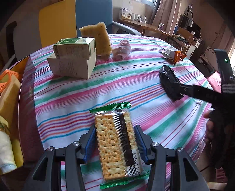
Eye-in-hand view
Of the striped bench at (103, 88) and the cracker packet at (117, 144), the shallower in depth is the cracker packet.
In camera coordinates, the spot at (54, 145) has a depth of 9.5 cm.
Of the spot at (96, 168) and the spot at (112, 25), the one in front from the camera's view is the spot at (96, 168).
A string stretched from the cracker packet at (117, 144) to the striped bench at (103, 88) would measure 10.2 cm.
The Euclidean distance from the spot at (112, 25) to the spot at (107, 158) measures 103.0 cm.
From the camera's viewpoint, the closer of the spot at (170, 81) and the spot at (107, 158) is the spot at (107, 158).
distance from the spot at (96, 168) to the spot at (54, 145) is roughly 6.5 cm
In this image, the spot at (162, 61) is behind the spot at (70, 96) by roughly 11.6 cm.
